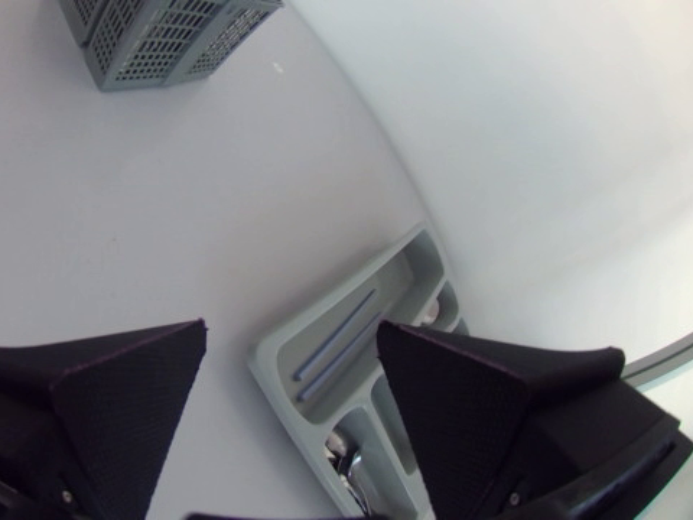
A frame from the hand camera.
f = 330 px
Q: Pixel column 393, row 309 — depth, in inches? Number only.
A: 16.5
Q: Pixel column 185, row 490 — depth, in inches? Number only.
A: 6.1
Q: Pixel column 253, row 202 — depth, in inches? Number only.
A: 11.6
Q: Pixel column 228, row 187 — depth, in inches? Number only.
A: 10.8
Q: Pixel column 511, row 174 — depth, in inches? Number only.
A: 24.5
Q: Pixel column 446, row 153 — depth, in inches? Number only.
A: 26.0
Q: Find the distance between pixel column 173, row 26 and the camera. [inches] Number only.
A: 6.7
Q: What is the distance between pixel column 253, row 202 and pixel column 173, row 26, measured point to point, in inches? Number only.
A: 6.9
